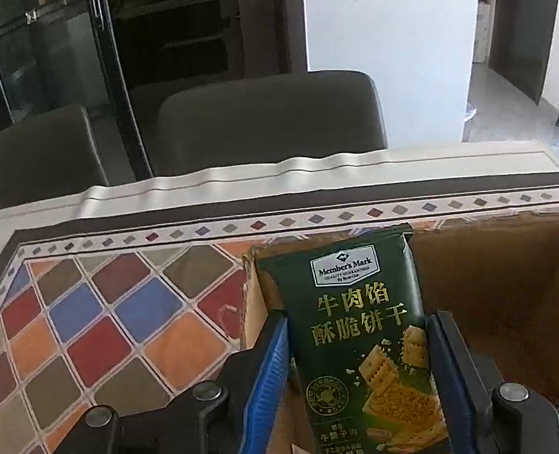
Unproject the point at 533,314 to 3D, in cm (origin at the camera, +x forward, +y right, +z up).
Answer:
(26.5, 21.3, -7.7)

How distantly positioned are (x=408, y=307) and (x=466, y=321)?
0.642 ft

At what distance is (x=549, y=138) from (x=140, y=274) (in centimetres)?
234.2

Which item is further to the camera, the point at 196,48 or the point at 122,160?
the point at 196,48

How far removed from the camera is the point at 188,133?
1.912 ft

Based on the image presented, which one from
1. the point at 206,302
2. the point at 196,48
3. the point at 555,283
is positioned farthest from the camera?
the point at 196,48

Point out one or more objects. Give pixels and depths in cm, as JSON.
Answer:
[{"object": "colourful diamond-pattern tablecloth", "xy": [104, 323], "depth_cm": 38.1}, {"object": "open cardboard box", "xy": [525, 299], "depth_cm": 25.1}, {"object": "dark green biscuit packet", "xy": [364, 348], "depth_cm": 10.8}]

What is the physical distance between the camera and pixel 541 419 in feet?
0.19

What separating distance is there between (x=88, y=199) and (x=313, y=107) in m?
0.39

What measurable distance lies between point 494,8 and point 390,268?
351.0 centimetres

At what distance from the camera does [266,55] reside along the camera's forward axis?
1.34 metres

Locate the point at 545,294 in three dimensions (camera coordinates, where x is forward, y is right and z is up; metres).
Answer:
(0.248, 0.211, -0.057)

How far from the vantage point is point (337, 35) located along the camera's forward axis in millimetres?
1104

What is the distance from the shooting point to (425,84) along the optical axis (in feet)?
3.96

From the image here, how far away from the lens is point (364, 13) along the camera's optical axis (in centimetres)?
105.3

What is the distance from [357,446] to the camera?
4.08 inches

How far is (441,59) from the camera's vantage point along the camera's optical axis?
1.14 meters
